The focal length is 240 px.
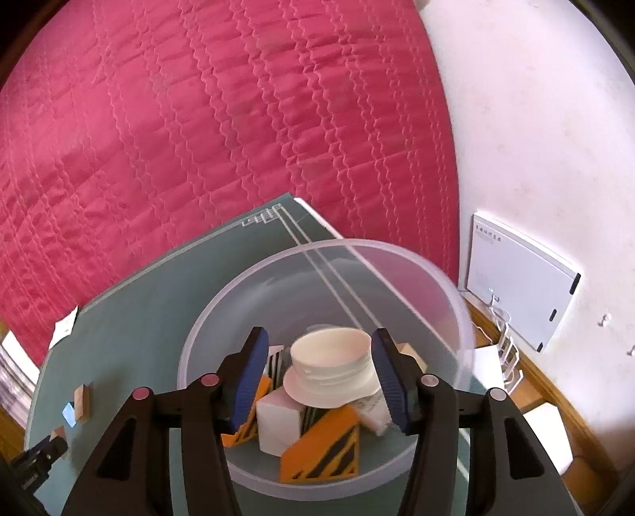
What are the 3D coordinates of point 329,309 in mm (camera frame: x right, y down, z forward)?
(10, 38, 225)

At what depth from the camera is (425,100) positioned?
18.92 inches

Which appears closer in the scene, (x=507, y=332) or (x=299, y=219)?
(x=299, y=219)

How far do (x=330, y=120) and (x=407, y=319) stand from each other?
44.6cm

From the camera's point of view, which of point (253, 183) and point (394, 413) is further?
point (253, 183)

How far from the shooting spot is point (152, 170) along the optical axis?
1.255 ft

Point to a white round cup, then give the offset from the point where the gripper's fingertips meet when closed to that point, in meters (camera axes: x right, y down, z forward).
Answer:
[331, 365], offset (0.006, 0.014, -0.008)

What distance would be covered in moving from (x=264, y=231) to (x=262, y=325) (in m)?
0.212

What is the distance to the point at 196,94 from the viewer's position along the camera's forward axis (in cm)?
34.0

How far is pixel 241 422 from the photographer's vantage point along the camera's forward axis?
0.068 m

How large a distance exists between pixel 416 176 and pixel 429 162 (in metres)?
0.061

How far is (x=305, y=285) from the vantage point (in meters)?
0.253

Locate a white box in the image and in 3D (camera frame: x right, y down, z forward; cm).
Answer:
(520, 286), at (60.5, 5.4, 54.9)

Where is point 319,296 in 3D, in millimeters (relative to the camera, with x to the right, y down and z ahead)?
(1, 28, 242)

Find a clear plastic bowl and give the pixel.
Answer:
(341, 241)

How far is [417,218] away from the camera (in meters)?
0.637

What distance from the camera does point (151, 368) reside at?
0.711ft

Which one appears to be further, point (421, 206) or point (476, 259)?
point (476, 259)

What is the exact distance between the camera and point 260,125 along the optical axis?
41.8 cm

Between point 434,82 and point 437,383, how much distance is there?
72.0 centimetres
